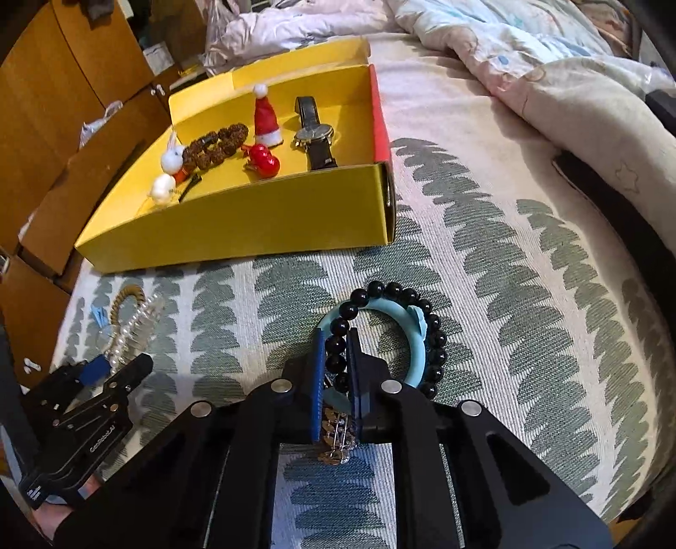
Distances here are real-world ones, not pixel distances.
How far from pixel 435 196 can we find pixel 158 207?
11.69 inches

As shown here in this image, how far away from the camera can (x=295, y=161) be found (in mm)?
217

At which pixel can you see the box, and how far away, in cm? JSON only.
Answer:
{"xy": [236, 227], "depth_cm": 14.4}

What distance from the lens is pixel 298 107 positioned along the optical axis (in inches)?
10.32

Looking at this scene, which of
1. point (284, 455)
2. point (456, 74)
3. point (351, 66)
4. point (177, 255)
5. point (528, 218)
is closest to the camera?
point (284, 455)

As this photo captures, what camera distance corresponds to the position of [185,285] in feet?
0.632

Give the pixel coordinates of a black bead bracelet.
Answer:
(395, 333)

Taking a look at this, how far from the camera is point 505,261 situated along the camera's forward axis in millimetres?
136

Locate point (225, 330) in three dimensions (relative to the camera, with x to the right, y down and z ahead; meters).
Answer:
(-0.070, 0.038, 0.157)

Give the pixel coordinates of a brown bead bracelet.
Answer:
(215, 145)

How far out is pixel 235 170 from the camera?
0.783ft

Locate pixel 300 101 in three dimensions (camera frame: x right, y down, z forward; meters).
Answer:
(-0.037, -0.185, 0.242)

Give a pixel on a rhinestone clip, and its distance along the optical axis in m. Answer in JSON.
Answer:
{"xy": [335, 438], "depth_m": 0.108}

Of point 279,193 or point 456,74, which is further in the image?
point 456,74

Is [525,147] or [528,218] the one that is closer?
[528,218]

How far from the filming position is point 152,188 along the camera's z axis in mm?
229

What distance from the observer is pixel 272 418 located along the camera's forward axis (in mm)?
65

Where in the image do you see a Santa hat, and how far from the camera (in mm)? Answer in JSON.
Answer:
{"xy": [265, 117], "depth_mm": 215}

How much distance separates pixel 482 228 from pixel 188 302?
219 mm

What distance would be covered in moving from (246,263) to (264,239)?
0.032m

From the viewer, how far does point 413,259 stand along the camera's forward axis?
150 mm

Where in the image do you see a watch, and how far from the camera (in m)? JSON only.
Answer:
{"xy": [314, 134], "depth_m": 0.223}

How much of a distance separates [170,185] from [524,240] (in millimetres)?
329
